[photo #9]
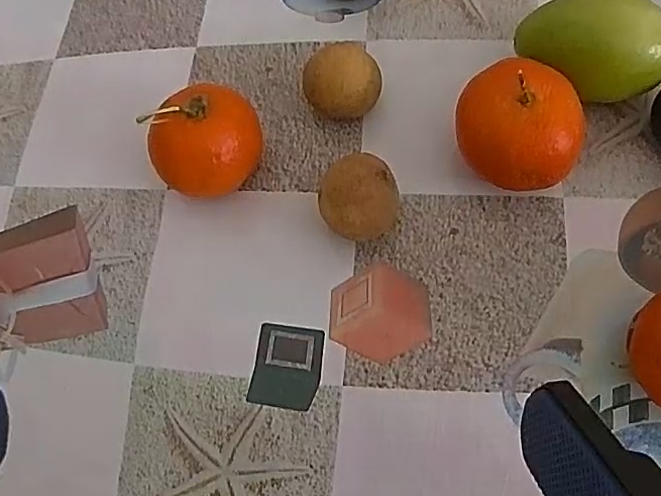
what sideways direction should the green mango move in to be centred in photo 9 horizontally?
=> left
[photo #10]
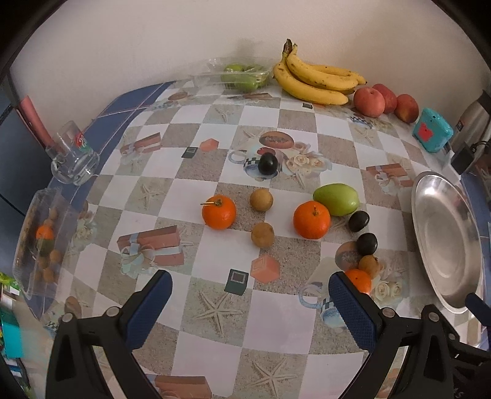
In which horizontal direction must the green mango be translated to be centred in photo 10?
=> left
